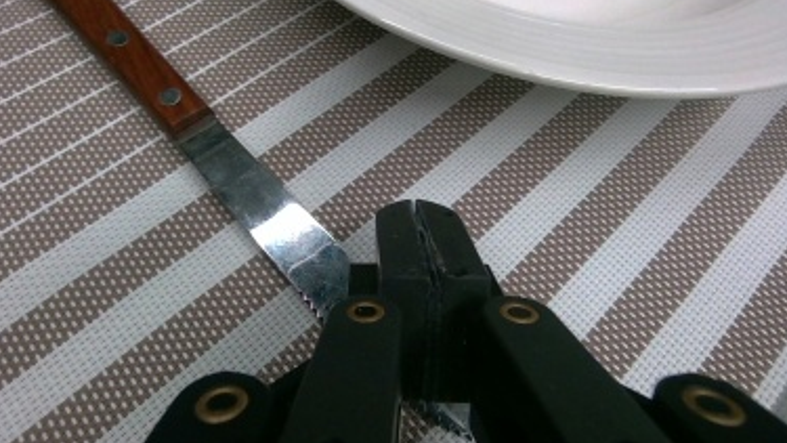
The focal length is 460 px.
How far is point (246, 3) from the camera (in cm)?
14.9
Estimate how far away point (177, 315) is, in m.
0.107
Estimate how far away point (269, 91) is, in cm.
13.5
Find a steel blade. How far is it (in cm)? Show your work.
Location: (265, 204)
Edge pixels: (248, 231), (291, 195)
Size in pixels = sqrt((291 - 248)**2 + (231 - 195)**2) = 56 px
Real size ~ 1.4 cm
Depth = focal length * real size / size in pixels = 460 * 1.4 / 56 = 11.5 cm
